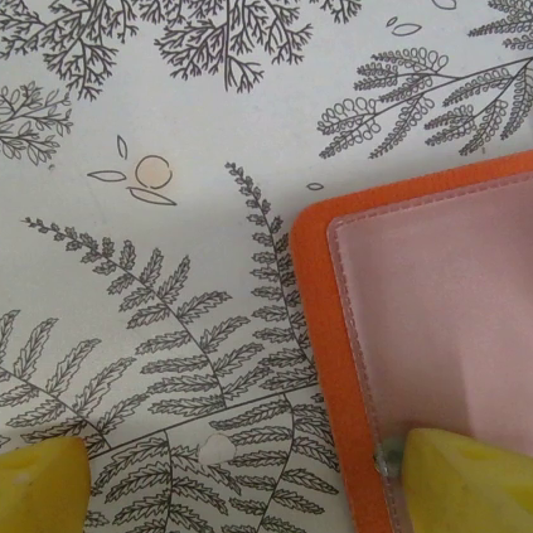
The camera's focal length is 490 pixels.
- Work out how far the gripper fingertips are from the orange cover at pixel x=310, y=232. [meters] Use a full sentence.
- Distance from the claw tips to the orange cover at pixel x=310, y=232 is estimated at 0.045 meters.
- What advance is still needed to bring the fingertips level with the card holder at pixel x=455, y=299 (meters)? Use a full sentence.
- The card holder at pixel x=455, y=299 lies ahead of the gripper tips, along the gripper axis, by 0.017 meters.
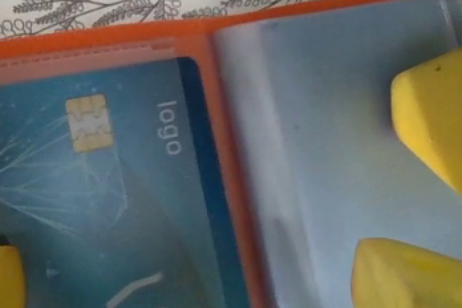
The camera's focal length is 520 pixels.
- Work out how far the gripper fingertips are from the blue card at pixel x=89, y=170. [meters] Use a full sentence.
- Distance from the claw tips to the blue card at pixel x=89, y=170 is estimated at 0.028 meters.
